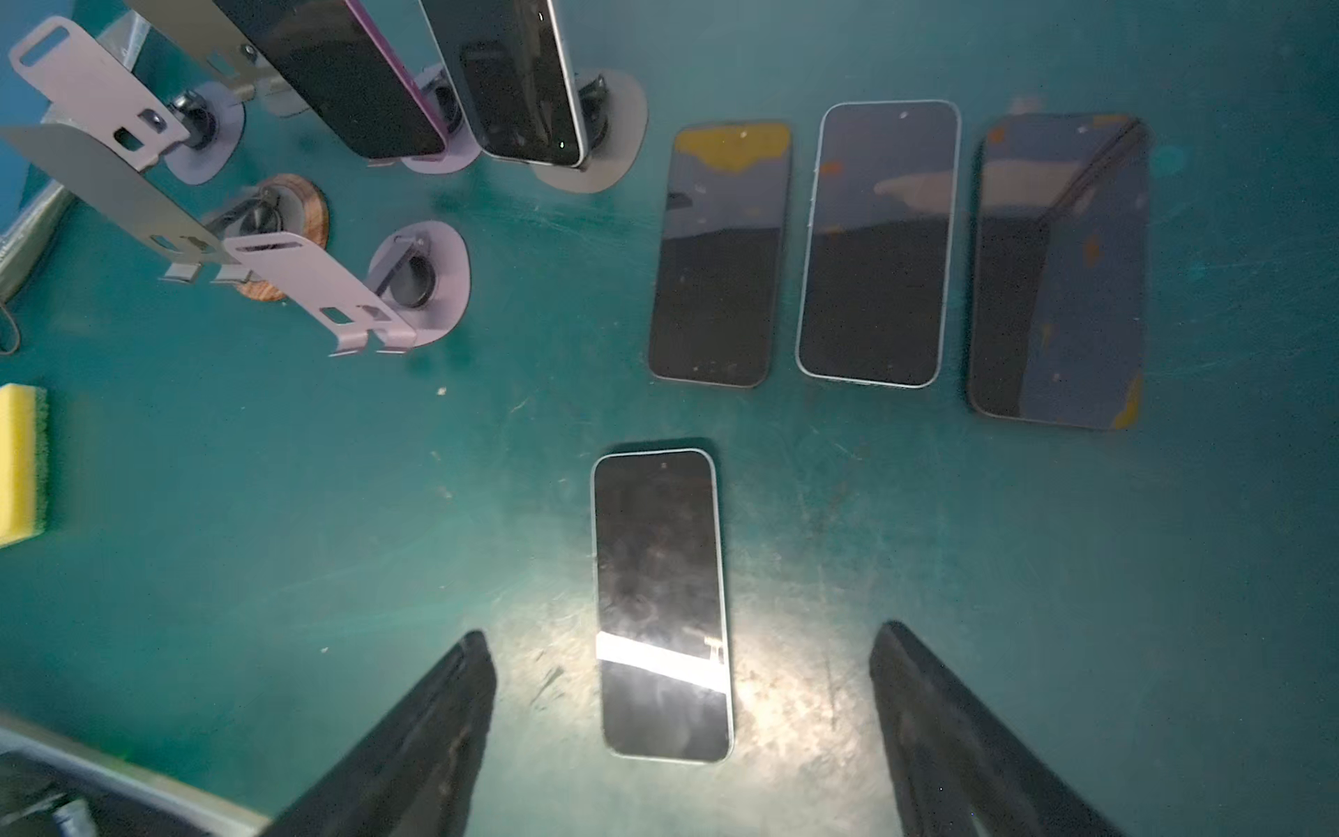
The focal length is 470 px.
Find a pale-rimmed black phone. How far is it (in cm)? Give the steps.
Location: (662, 606)
Endpoints: (597, 612), (725, 602)
Size in the image = sqrt((725 - 597)**2 + (612 - 602)**2) = 128 px
Real size ~ 7.2 cm
Depth = focal length * real size / size in the image = 470 * 7.2 / 128 = 26.4 cm
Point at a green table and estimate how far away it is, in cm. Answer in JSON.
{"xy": [290, 507], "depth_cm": 32.3}
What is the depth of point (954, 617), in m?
0.226
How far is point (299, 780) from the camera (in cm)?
29.2
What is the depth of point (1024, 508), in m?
0.226
